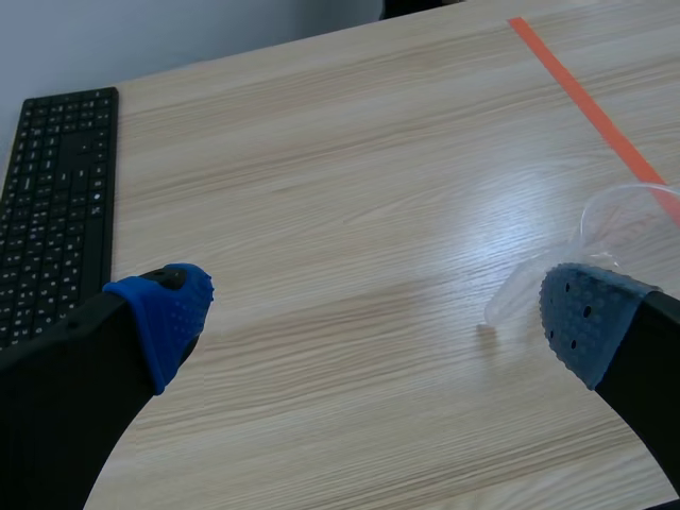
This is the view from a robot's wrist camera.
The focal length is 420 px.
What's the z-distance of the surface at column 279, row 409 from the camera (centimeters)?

The camera is 32.1 cm from the surface at column 279, row 409.

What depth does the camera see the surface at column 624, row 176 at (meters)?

0.402 m from the camera.

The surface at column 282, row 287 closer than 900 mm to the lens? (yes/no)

yes

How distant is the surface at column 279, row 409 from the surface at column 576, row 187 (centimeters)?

34.1 cm or so.

